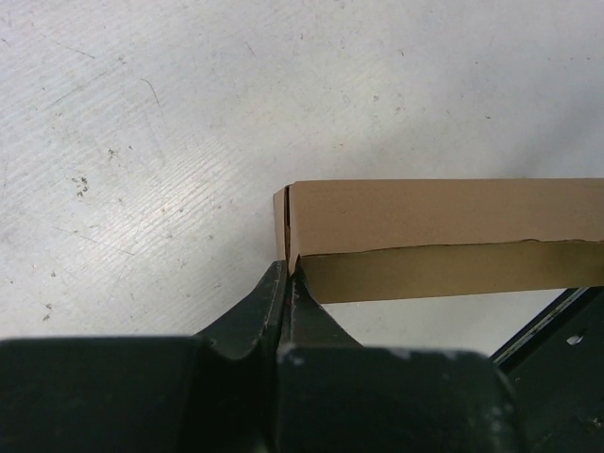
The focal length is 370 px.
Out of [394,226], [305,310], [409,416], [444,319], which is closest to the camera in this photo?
[409,416]

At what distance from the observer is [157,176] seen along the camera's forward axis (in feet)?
0.76

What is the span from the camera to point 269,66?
0.793 feet

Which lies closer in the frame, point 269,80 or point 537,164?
point 269,80

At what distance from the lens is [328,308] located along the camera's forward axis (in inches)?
9.95

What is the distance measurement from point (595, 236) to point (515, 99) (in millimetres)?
165

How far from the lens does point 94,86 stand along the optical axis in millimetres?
223

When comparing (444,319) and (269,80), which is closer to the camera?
(269,80)

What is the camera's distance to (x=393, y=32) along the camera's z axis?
0.26 m

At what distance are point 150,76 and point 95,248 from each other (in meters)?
0.11

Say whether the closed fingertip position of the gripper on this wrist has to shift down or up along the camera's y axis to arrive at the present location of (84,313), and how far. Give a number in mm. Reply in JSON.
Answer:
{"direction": "down", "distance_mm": 34}

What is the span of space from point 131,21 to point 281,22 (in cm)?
9.3

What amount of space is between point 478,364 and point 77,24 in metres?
0.28

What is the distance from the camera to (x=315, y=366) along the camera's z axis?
1.25 inches

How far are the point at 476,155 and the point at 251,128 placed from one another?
0.16m

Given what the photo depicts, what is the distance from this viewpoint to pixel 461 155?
268mm

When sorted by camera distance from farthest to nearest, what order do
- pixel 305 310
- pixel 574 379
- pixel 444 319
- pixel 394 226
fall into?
1. pixel 574 379
2. pixel 444 319
3. pixel 394 226
4. pixel 305 310

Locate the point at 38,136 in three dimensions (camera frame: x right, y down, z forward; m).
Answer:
(-0.155, -0.056, 0.218)

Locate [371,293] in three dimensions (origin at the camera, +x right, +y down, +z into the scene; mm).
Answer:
(34, 30, 178)

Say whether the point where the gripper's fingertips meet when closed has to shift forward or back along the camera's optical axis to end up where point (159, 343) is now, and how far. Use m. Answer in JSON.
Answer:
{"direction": "back", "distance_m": 0.116}

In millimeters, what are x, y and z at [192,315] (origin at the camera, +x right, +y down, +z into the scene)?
(-68, 54, 237)

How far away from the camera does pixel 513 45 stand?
10.78 inches

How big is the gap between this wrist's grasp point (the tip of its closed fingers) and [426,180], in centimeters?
7.2

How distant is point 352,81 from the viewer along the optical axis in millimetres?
252

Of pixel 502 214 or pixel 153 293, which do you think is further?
pixel 153 293

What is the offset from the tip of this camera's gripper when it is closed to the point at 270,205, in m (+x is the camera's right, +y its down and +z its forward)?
(-0.014, -0.034, 0.095)
